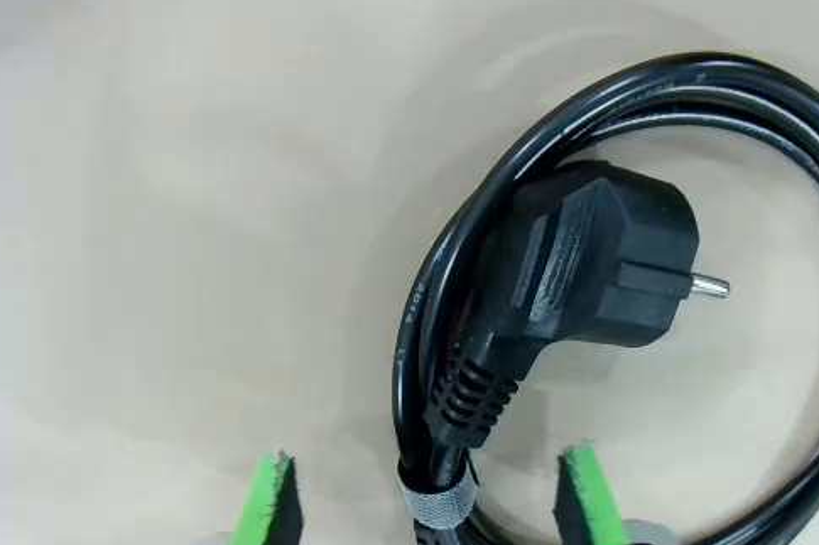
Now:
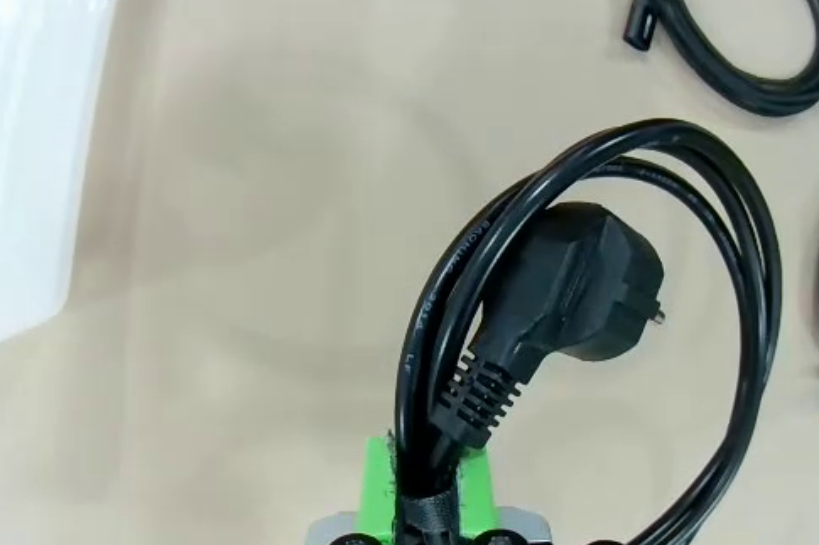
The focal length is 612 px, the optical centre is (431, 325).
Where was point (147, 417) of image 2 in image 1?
out of view
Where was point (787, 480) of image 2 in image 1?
out of view
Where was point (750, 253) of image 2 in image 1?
moved
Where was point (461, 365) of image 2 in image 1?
moved
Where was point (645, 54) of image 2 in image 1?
out of view
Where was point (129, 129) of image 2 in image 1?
out of view
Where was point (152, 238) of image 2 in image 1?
out of view
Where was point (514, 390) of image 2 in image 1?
moved
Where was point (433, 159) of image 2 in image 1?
out of view
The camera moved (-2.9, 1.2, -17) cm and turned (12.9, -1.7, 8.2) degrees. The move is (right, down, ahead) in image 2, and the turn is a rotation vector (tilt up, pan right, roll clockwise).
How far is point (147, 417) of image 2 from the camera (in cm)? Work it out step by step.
In image 1: out of view, so can't triangulate
Estimated depth ≈ 30.6 cm
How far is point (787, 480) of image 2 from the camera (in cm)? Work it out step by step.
In image 1: out of view, so can't triangulate
Estimated depth ≈ 32.8 cm
